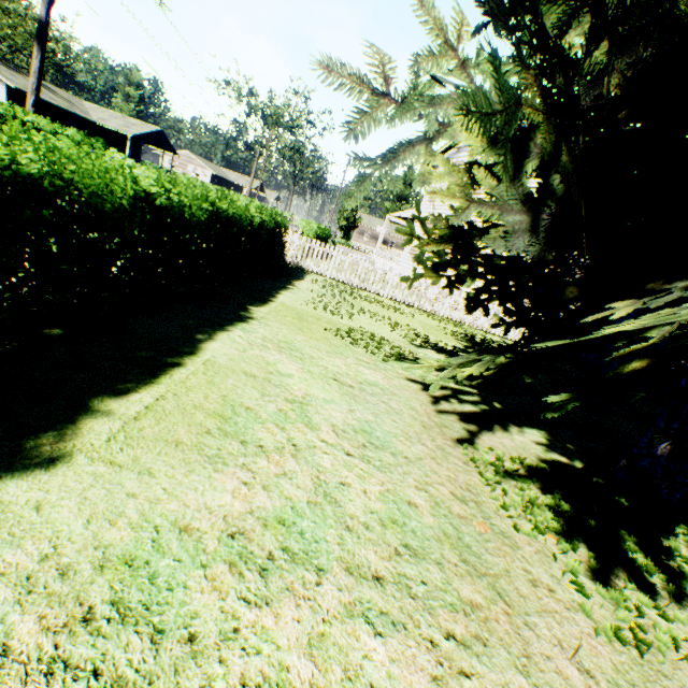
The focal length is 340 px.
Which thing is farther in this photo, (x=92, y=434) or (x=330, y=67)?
(x=330, y=67)

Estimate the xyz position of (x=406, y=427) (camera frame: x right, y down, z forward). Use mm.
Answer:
(773, 1024, 4227)

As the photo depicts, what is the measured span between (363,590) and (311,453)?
49.1 inches

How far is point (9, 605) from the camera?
148 cm

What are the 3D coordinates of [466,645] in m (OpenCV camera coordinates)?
(0.70, 1.72, 1.97)

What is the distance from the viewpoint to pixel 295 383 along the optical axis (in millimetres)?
4352

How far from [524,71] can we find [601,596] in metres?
3.65

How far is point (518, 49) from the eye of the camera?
1.82 meters

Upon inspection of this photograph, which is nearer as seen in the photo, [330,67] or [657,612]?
[657,612]

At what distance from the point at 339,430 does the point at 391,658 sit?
202 cm

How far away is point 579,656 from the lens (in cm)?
213

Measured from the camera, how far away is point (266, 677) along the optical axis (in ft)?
5.05

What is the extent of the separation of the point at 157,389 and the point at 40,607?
1.96 metres

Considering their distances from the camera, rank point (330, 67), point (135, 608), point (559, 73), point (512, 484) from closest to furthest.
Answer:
point (135, 608) < point (559, 73) < point (330, 67) < point (512, 484)

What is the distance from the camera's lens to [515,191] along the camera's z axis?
3.69 m

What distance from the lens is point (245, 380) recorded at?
158 inches

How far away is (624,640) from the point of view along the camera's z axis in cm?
230

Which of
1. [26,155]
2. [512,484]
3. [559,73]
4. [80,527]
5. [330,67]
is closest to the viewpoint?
[80,527]

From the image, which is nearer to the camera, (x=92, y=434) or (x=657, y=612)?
(x=92, y=434)

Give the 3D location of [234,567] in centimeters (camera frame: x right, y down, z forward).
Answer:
(-62, 127, 195)

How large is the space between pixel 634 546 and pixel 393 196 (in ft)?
261

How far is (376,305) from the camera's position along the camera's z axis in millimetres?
11914

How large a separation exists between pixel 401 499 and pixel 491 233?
2.95m
